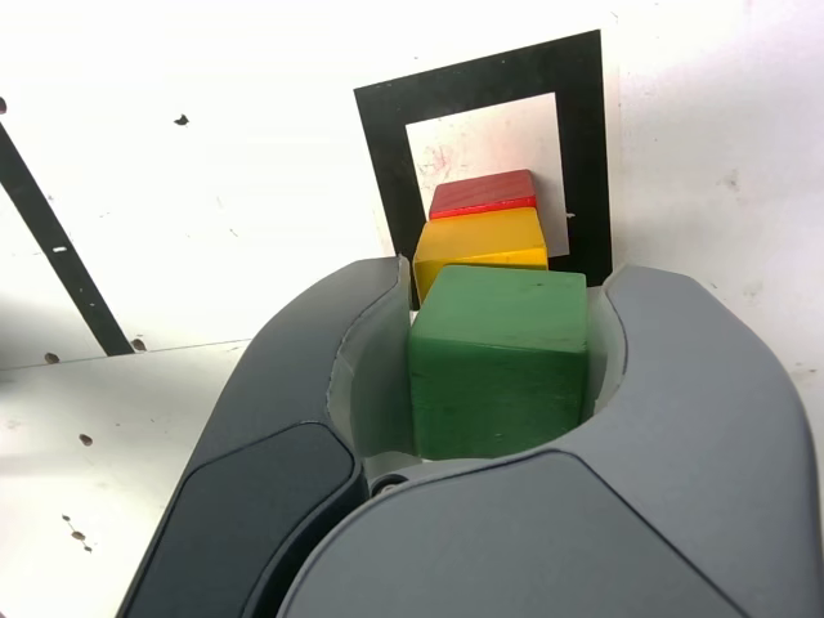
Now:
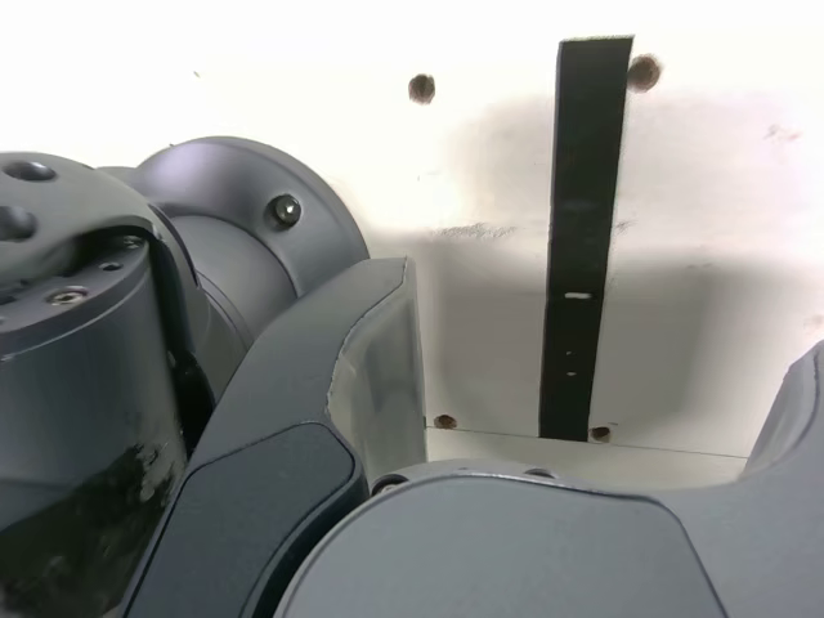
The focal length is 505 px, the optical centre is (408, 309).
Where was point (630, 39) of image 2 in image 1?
out of view
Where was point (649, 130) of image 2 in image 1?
[22, 135]
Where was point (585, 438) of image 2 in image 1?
[132, 350]
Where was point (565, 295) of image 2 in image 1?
[53, 250]
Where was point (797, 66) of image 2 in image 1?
[63, 83]
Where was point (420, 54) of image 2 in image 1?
out of view
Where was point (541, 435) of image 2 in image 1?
[108, 355]
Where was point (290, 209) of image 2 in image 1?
out of view
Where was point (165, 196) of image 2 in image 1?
out of view
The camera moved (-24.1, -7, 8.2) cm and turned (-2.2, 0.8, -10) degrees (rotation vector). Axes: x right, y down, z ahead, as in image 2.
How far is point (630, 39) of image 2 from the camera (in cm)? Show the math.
Same point in image 1: out of view, so can't triangulate
Depth by eye ≈ 13.8 cm
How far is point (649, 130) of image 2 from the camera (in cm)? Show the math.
Same point in image 1: (22, 135)
Lens distortion: small
With the camera's turn undone = (22, 135) rotated by (2.2, -0.8, 10) degrees = (43, 44)
Disparity in x = 43 - 649 = -606 px
Pixels from centre = 43 - 408 = -365 px
Depth = (focal length · move right - pixels from centre · move ahead) / disparity = (505 · (-24.1) - (-365) · 8.2) / (-606) = (-12170.5 - (-2993)) / (-606) = -9177.5 / (-606) = 15.1 cm
